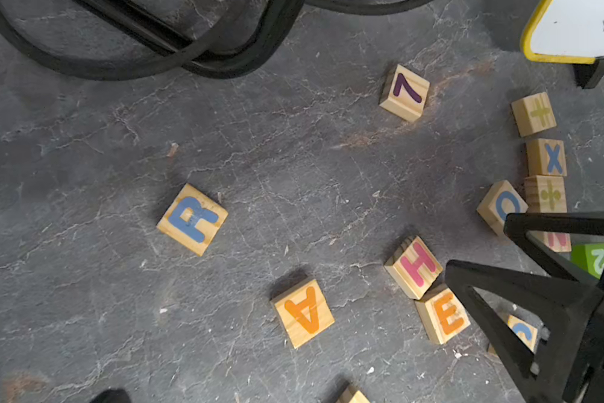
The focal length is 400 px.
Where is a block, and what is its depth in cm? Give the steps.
Position in the image: (193, 219)
Edge pixels: (171, 205), (215, 234)
Size in pixels = √((215 − 171)² + (234 − 205)²) = 53 px
True size ≈ 3.0 cm
Distance = focal length × true size / size in pixels = 400 × 3.0 / 53 = 22.6 cm
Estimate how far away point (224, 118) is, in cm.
26.4
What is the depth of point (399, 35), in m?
0.325
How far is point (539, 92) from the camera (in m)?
0.370
